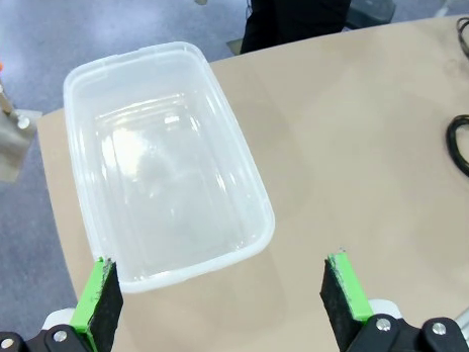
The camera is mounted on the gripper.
Tell me the width of the translucent white bin in the real world. No need to be exact.
21 cm
So how far away from us is the translucent white bin in this picture? No need to be exact.
53 cm
